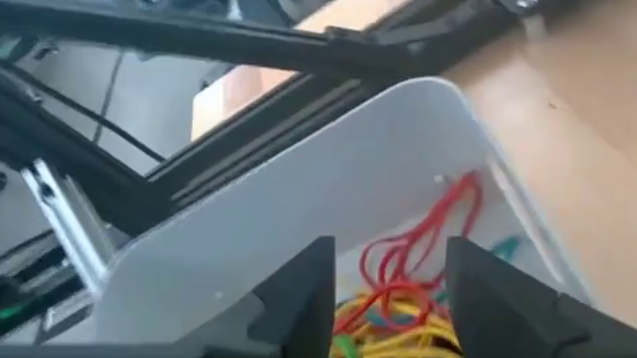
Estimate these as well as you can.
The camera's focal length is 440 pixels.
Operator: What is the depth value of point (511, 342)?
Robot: About 2.8 in from the camera.
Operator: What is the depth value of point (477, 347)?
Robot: About 3.3 in from the camera.
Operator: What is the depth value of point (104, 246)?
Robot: About 11.6 in from the camera.
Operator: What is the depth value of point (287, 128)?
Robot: About 13.1 in from the camera.
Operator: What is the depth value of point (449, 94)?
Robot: About 6.7 in from the camera.
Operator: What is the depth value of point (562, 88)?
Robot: About 9.3 in from the camera.
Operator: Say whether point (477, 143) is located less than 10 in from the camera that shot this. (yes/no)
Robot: Yes.
